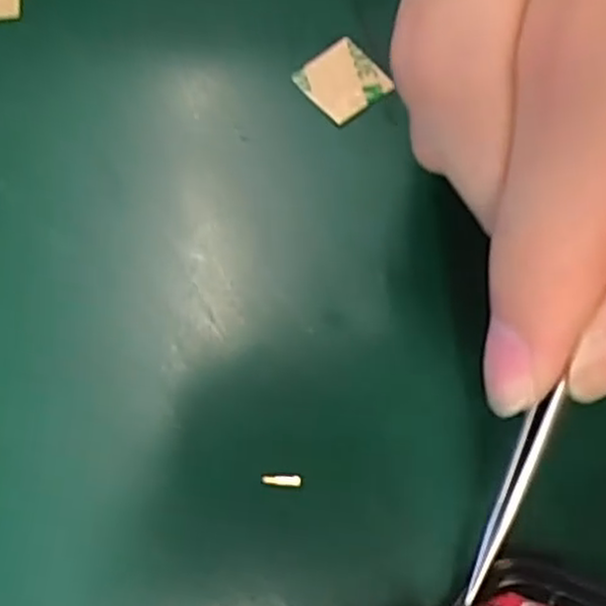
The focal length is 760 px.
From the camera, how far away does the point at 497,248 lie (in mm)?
110

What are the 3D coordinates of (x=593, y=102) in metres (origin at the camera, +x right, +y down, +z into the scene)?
(0.033, -0.023, 0.091)

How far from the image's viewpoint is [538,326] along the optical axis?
0.106m

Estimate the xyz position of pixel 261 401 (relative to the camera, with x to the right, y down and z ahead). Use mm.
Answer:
(-13, 32, 244)

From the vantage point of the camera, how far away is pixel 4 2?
0.161 metres

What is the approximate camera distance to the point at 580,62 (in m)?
0.089

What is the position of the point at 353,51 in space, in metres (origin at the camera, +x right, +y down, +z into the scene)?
(0.010, -0.052, 0.160)

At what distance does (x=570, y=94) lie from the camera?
0.091 metres

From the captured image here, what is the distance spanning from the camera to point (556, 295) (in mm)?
103

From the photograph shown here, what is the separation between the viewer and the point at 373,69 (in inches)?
6.26

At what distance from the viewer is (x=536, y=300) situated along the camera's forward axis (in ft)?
0.345

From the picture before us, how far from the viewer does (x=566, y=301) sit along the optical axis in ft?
0.339
